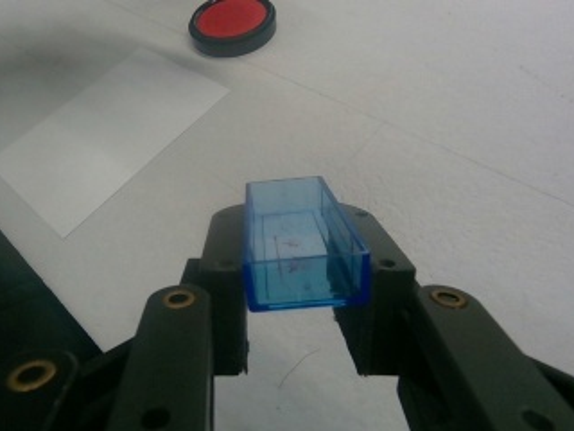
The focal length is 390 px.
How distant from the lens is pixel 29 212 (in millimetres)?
230

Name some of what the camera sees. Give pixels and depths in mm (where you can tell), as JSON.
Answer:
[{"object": "pale sheet", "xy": [110, 135], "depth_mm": 260}, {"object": "clear blue cap", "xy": [304, 245]}, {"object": "worktop", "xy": [483, 153], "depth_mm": 224}]

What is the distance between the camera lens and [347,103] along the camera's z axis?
10.02 inches

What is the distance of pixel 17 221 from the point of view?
0.227m

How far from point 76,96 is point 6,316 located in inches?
6.78

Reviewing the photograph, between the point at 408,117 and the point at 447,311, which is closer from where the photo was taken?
the point at 447,311

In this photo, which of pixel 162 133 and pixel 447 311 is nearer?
pixel 447 311

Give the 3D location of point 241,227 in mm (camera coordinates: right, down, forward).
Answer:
(-12, 3, 97)

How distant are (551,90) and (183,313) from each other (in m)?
0.265

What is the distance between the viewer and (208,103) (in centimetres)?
26.7

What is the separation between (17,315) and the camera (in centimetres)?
19.9

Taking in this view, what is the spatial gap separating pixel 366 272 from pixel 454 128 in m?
0.188

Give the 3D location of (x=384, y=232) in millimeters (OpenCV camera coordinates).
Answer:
(22, 4, 91)

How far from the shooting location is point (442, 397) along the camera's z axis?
62 mm

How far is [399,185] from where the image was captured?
0.713 feet

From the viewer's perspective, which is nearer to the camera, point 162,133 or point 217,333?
point 217,333

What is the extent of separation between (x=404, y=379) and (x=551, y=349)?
0.411 feet

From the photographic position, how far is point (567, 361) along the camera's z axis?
164 mm
